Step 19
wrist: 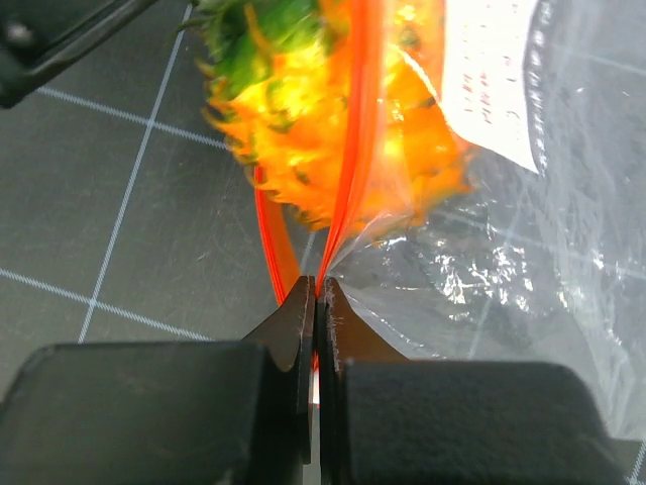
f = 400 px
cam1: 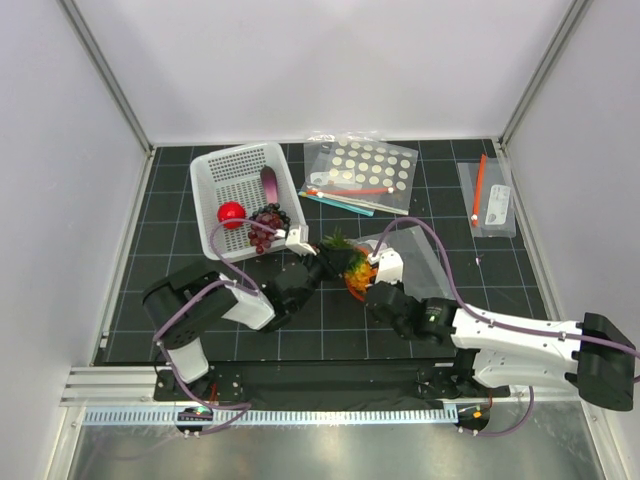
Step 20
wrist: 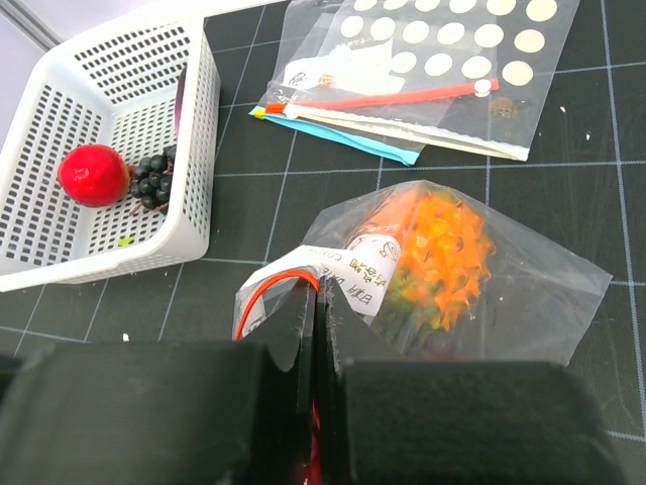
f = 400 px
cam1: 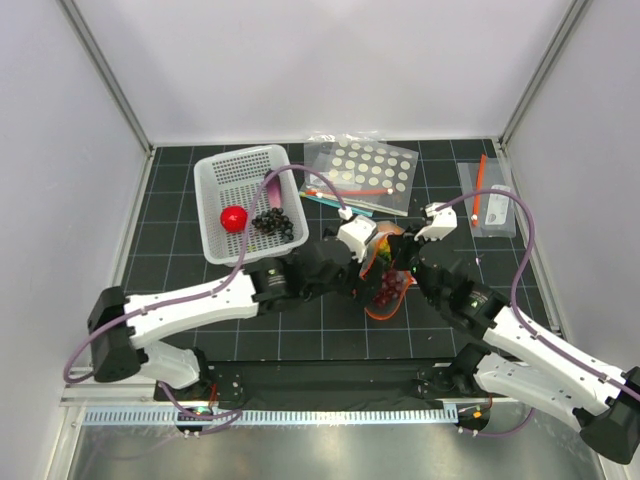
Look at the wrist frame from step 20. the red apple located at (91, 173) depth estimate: 45.5 cm
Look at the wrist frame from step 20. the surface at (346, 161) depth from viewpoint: 42.8 cm
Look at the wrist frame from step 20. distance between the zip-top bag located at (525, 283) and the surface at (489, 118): 16.9 cm
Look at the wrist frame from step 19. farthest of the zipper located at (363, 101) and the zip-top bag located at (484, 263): The zip-top bag
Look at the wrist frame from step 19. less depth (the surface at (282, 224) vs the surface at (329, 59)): The surface at (329, 59)
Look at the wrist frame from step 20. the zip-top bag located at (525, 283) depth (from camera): 32.2 cm
